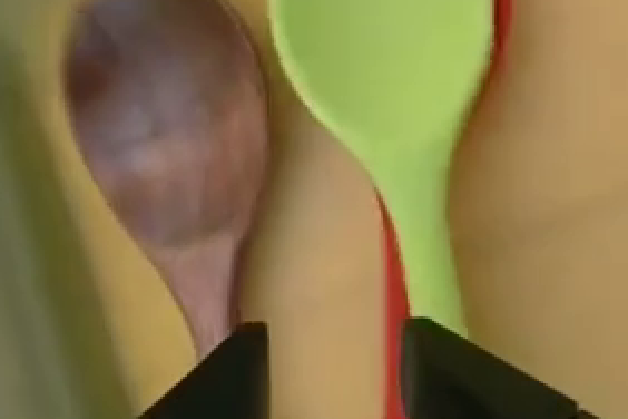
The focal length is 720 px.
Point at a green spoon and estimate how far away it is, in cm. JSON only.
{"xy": [388, 23], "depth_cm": 15.4}
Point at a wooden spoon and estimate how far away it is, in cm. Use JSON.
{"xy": [177, 123], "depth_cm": 18.4}
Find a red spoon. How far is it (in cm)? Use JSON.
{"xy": [390, 293], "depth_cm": 16.9}
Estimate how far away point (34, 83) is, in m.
0.23
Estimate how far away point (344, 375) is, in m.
0.18
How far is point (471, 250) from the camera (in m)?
0.17
